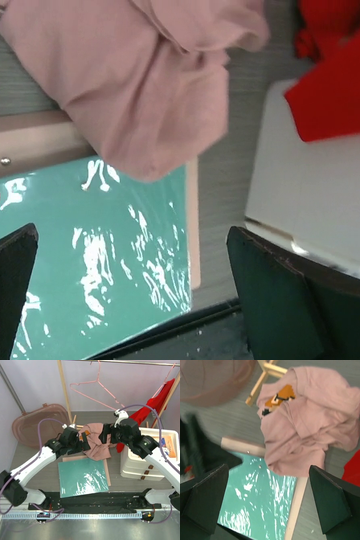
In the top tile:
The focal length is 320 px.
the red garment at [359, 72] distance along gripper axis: 16.8 cm
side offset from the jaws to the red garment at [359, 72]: 19.0 cm to the right
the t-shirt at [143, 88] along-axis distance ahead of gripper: 15.5 cm
